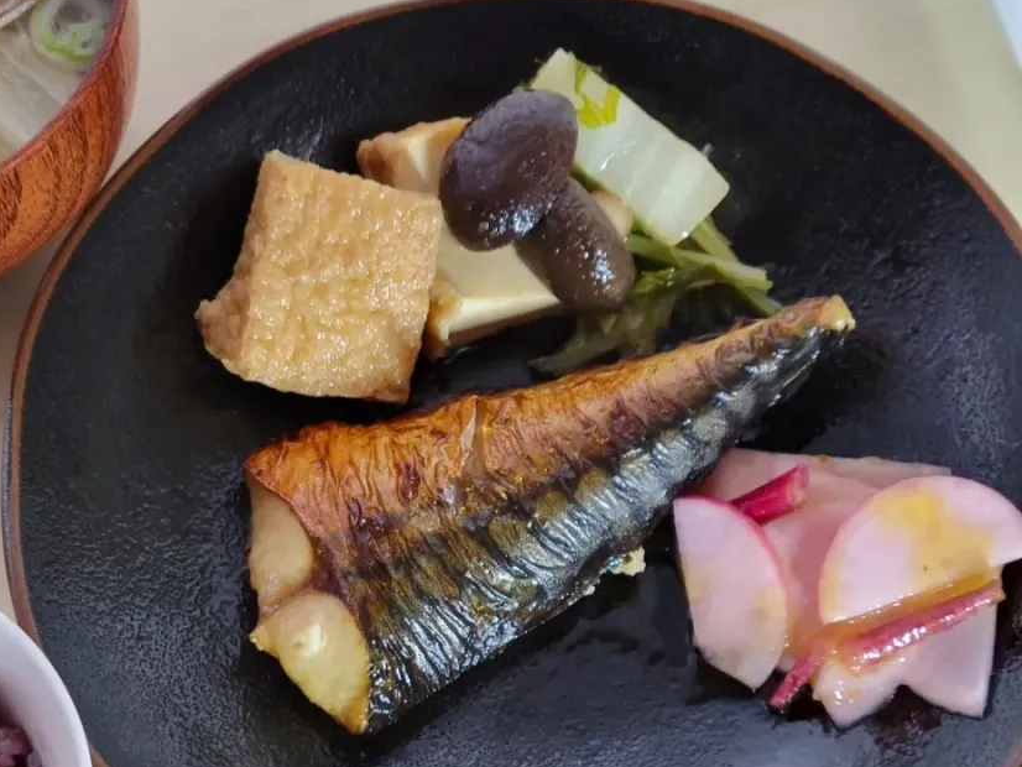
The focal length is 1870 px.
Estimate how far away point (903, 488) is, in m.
0.396
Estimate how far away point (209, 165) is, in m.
0.399
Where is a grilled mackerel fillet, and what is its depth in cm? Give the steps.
Pixel: (489, 510)
Edges: (251, 638), (850, 317)
Span in pixels = √((850 - 251)² + (638 - 317)²) = 680 px
Actual span ≈ 14.3 cm
Depth = focal length × actual span / span in pixels = 1870 × 14.3 / 680 = 39.3 cm
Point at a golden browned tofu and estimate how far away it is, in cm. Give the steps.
Pixel: (327, 285)
Edges: (280, 389), (374, 183)
Span in pixels = √((374 - 280)² + (389 - 183)²) = 226 px
Actual span ≈ 4.8 cm
Depth = focal length × actual span / span in pixels = 1870 × 4.8 / 226 = 39.7 cm
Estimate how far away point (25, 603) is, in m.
0.373
